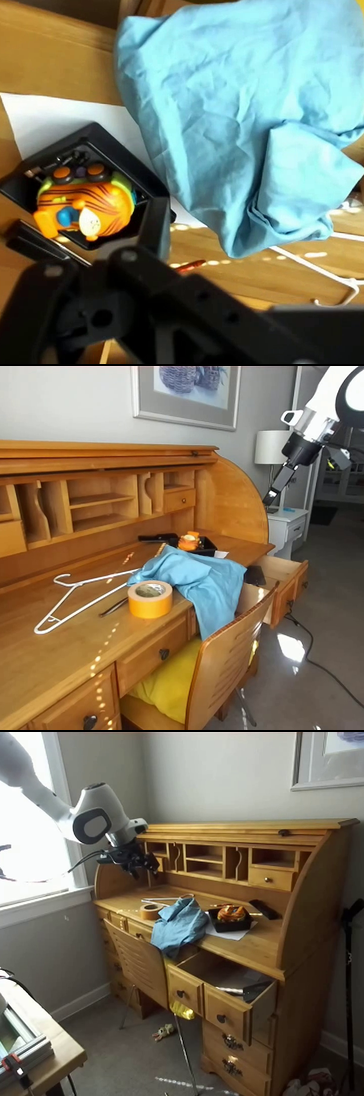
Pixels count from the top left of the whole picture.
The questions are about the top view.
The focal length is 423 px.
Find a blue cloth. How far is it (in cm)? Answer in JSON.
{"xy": [247, 93], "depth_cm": 41.0}
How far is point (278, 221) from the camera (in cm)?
45.6
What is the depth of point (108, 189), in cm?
50.8
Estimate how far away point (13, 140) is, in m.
0.525
